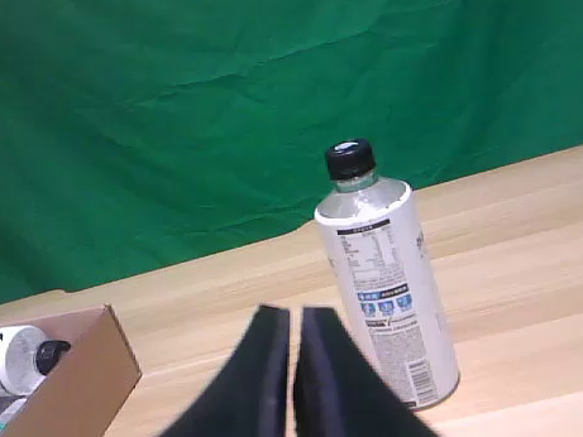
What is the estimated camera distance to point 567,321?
1.548 feet

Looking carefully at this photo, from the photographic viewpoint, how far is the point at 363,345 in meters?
0.430

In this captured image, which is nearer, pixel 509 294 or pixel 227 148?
pixel 509 294

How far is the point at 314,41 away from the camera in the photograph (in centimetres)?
76.1

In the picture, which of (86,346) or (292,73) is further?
(292,73)

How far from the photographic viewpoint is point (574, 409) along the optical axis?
393 mm

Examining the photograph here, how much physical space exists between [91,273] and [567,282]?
0.618m

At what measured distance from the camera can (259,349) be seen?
0.323ft

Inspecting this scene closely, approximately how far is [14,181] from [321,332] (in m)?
0.800

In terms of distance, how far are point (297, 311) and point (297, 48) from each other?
1.106 feet

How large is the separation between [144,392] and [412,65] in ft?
1.636

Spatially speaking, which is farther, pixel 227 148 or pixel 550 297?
pixel 227 148

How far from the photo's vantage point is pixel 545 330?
1.544ft

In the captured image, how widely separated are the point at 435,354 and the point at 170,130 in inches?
19.51

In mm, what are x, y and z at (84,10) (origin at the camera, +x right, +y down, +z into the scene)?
(-241, -243, 729)

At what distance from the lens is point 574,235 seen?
58.1 cm

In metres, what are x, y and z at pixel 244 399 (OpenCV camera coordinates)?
(-0.006, 0.024, 0.084)

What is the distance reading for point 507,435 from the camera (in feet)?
1.284

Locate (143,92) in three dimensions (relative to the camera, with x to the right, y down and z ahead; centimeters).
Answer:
(-18.3, -15.7, 77.4)

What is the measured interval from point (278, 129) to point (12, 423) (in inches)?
18.95

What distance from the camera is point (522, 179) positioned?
72.6cm
